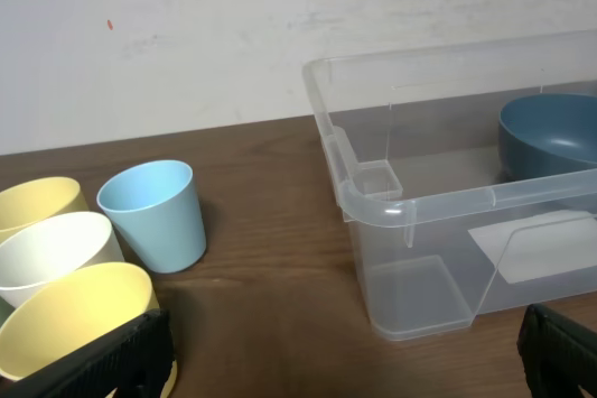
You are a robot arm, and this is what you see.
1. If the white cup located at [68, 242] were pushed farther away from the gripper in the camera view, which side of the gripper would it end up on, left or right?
left
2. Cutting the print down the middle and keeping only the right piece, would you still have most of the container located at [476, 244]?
yes
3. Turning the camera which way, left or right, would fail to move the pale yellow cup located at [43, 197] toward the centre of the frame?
right
